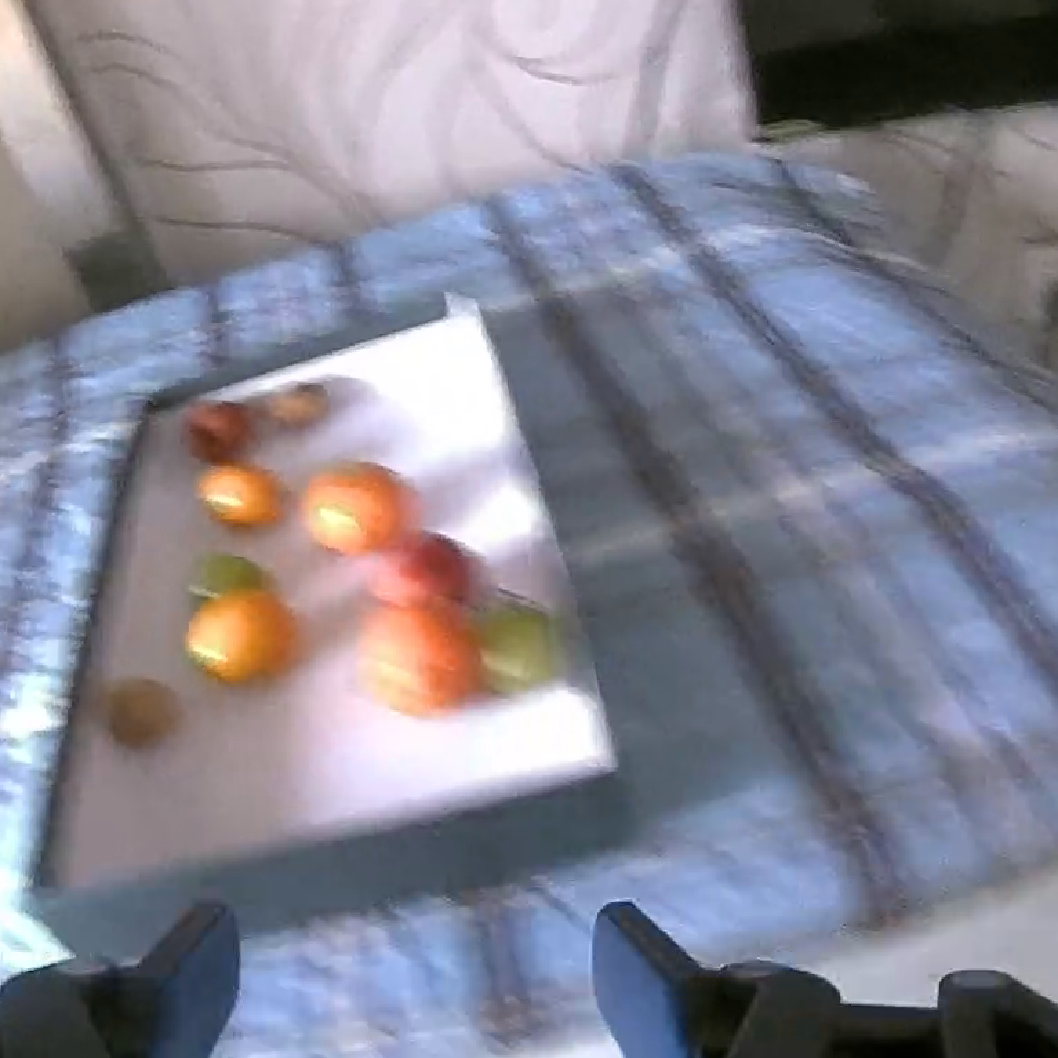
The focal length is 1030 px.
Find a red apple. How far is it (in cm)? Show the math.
Position in the image: (425, 570)
Edges: (378, 569), (475, 569)
Span in the image = 475 - 378 = 97 px
True span: about 3.3 cm
Distance = focal length * true span / span in the image = 1030 * 3.3 / 97 = 35.0 cm
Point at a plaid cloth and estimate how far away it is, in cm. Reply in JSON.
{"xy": [916, 639], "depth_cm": 29.9}
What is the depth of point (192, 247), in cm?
75.6
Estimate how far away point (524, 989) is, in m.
0.26
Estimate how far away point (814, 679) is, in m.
0.30
